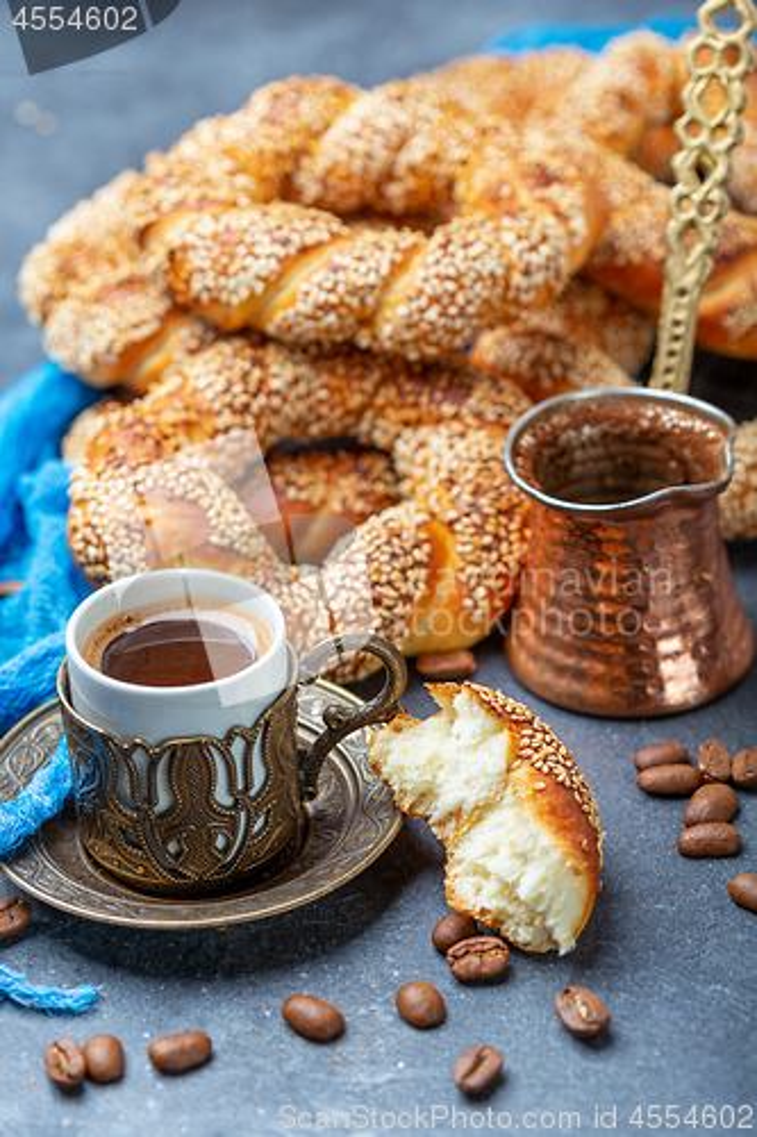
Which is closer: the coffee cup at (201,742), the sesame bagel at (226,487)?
The coffee cup
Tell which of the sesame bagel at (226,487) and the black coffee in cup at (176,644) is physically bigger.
The sesame bagel
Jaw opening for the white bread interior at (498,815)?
About 3.7 cm
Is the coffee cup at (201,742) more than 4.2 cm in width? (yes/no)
Yes
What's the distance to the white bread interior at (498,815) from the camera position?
About 40.3 cm
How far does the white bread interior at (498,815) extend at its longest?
About 7.2 cm
